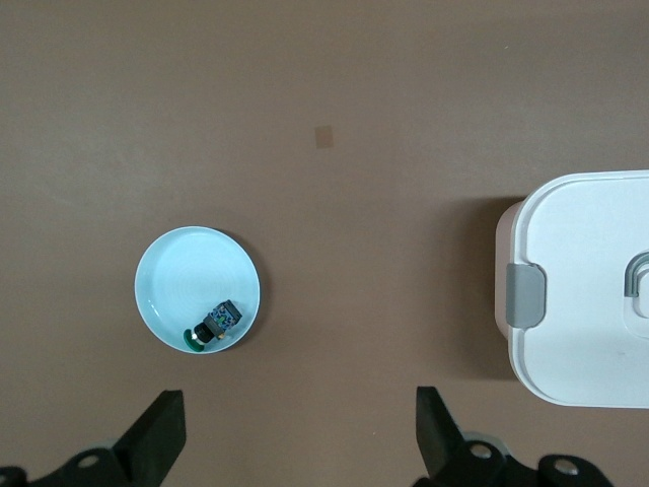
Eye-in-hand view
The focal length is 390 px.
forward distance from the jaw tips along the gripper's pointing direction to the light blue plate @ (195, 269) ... 41 centimeters.
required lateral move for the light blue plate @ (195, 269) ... Left.
